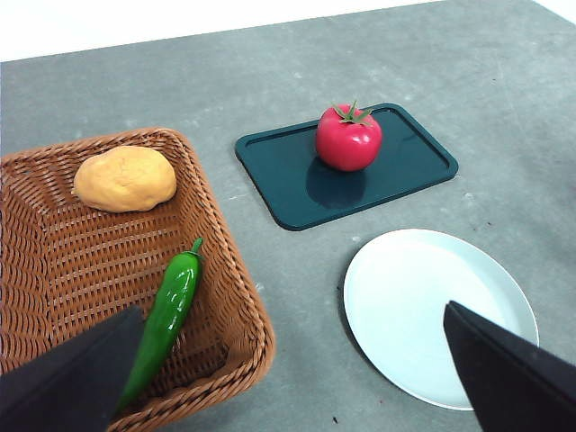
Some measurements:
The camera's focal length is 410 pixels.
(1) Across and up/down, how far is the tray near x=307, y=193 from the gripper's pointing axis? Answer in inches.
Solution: 0.6 in to the right, then 3.0 in down.
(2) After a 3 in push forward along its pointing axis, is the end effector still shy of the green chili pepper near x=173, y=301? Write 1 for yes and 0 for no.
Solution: 1
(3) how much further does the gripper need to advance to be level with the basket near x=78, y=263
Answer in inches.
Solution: 9.7 in.
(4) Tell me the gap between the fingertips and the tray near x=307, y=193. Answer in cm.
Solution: 37.5 cm.
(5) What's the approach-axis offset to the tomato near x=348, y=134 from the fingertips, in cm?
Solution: 37.7 cm.
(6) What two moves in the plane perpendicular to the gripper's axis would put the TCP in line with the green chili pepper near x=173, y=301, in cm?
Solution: 10.3 cm to the left, then 11.7 cm down.
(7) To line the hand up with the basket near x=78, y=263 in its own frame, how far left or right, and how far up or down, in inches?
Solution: 8.1 in to the left, then 4.2 in down.
